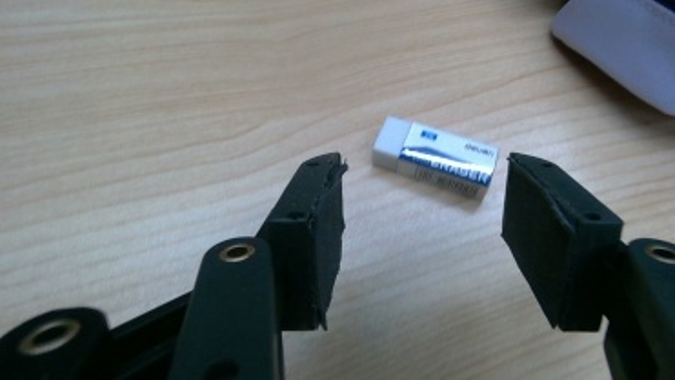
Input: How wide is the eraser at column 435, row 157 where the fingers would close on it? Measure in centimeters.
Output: 1.9 cm
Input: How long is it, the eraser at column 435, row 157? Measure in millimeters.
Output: 42 mm
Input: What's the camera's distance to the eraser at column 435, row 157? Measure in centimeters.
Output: 13.8 cm
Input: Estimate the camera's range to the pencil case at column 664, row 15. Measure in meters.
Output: 0.144 m
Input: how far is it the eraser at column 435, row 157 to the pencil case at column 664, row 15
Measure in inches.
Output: 4.0 in
